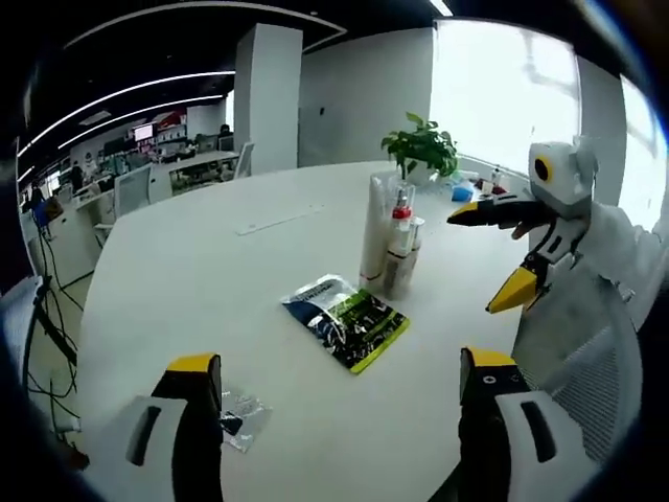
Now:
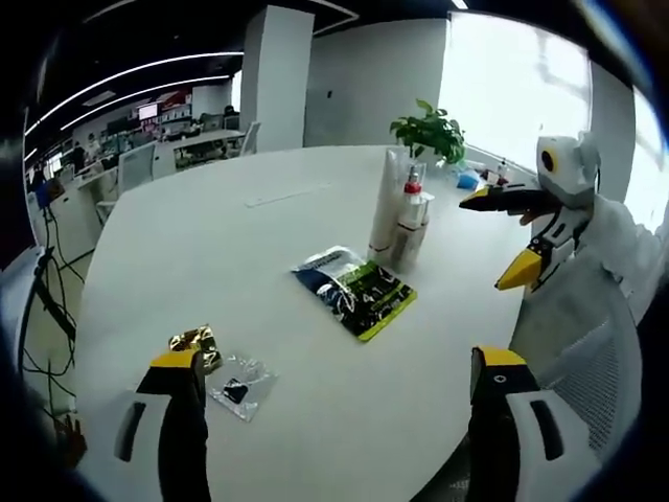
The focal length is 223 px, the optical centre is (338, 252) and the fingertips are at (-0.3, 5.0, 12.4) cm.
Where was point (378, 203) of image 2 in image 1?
[366, 232]
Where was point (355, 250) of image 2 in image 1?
[347, 278]
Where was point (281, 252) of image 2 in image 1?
[273, 282]
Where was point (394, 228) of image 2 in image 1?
[384, 255]
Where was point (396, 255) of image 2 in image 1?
[388, 282]
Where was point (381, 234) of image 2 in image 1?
[371, 263]
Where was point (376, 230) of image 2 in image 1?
[366, 259]
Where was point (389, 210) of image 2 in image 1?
[378, 238]
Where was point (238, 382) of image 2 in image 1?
[232, 415]
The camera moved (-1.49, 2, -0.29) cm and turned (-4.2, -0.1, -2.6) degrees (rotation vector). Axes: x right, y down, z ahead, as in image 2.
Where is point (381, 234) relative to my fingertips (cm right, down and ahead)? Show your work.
In image 1: (371, 263)
Lens distortion: small
Without the rotation = (371, 263) rotated by (4.2, 0.1, 2.6) degrees = (371, 248)
Disparity in y = 248 − 234 = 14 px
Pixels from centre = 248 − 252 = -4 px
Depth = (focal length × move down − pixels from centre × move ahead) ÷ disparity = (223 × 2 − (-4) × (-0.29)) ÷ 14 = (446 − 1.16) ÷ 14 = 444.84 ÷ 14 = 31.8 cm
Right of the camera = (x − centre x) × depth ÷ focal length = (381 − 338) × 31.8 ÷ 223 = 6.1 cm
Down from the camera = (y − centre y) × depth ÷ focal length = (234 − 252) × 31.8 ÷ 223 = -2.6 cm
From the fingertips = (right, down, depth) − fingertips = (6.1, -2.6, 31.8) − (-0.3, 5.0, 12.4) = (6.4, -7.6, 19.4) cm
Between the fingers? no
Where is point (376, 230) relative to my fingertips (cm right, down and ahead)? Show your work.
In image 1: (366, 259)
Lens distortion: small
Without the rotation = (366, 259) rotated by (4.2, 0.1, 2.6) degrees = (366, 244)
Disparity in y = 244 − 230 = 14 px
Pixels from centre = 244 − 252 = -8 px
Depth = (focal length × move down − pixels from centre × move ahead) ÷ disparity = (223 × 2 − (-8) × (-0.29)) ÷ 14 = (446 − 2.32) ÷ 14 = 443.68 ÷ 14 = 31.7 cm
Right of the camera = (x − centre x) × depth ÷ focal length = (376 − 338) × 31.7 ÷ 223 = 5.4 cm
Down from the camera = (y − centre y) × depth ÷ focal length = (230 − 252) × 31.7 ÷ 223 = -3.1 cm
From the fingertips = (right, down, depth) − fingertips = (5.4, -3.1, 31.7) − (-0.3, 5.0, 12.4) = (5.7, -8.1, 19.3) cm
Between the fingers? no
